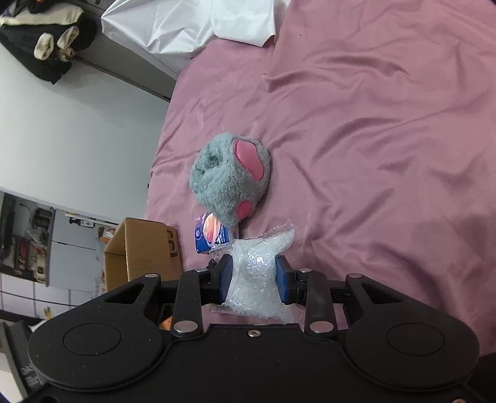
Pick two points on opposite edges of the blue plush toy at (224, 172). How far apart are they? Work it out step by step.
Real span ≈ 8.1 cm
Edge pixels: (197, 156), (262, 195)
Apparent span = √((262 − 197)² + (195 − 156)²) = 76 px
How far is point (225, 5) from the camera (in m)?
0.403
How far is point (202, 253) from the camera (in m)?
0.284
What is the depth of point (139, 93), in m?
1.294
